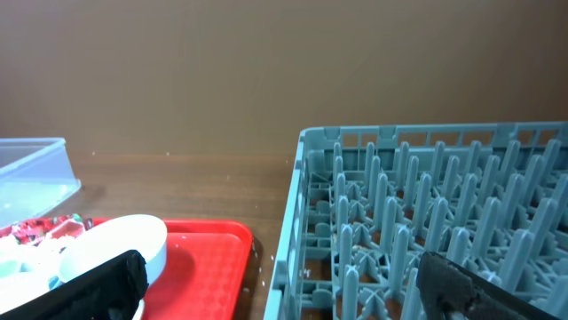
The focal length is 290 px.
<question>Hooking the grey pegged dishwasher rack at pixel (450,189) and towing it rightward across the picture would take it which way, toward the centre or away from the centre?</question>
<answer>away from the centre</answer>
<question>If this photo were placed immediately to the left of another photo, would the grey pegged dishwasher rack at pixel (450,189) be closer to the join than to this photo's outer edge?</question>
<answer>yes</answer>
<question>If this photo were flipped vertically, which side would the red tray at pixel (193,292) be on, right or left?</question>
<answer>left</answer>
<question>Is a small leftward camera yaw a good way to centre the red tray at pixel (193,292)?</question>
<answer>yes</answer>
